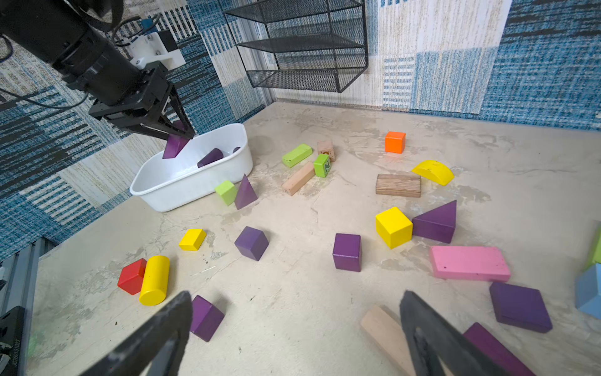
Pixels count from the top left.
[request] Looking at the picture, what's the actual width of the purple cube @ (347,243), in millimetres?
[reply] 31 millimetres
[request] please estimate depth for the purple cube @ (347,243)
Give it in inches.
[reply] 9.7 inches
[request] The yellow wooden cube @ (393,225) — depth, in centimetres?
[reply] 24.8 centimetres
